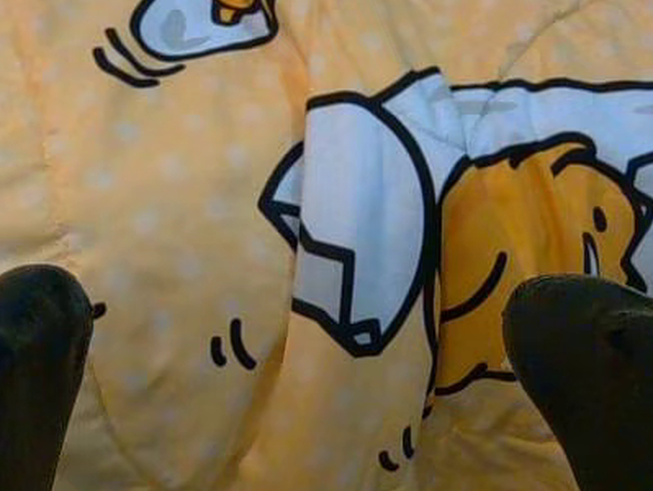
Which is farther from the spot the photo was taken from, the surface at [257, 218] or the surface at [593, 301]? The surface at [257, 218].
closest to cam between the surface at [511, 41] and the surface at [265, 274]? The surface at [265, 274].
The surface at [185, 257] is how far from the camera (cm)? 27.5 cm.
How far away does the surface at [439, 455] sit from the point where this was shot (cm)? 36.9 cm.
